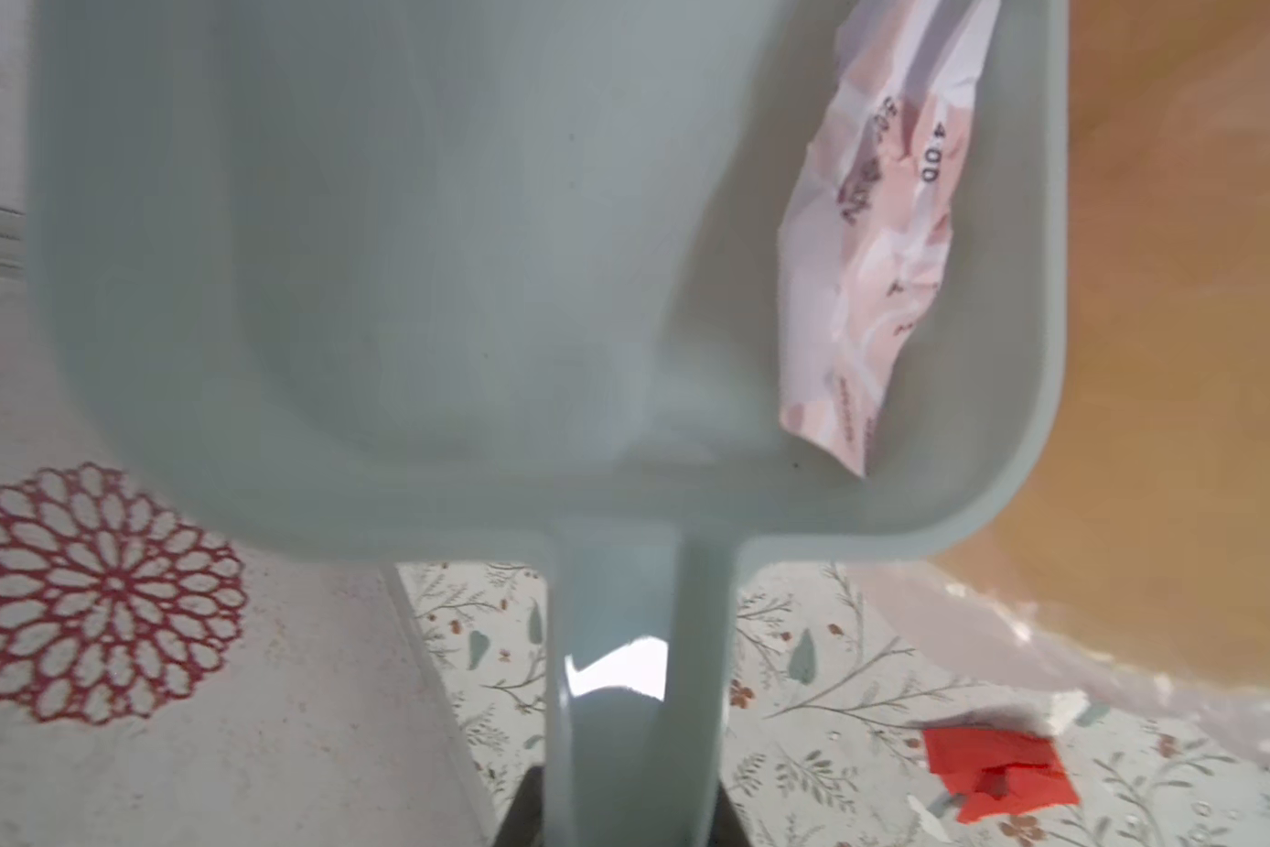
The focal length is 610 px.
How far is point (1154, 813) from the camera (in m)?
0.312
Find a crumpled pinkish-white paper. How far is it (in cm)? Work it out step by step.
Location: (875, 217)
Edge pixels: (806, 157), (952, 201)
Apparent span = sqrt((952 - 806)**2 + (201 - 157)**2) = 152 px
Physical span ~ 2.8 cm
Depth = focal length * physical span / apparent span = 610 * 2.8 / 152 = 11.2 cm
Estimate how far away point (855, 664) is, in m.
0.370
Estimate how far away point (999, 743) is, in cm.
32.9
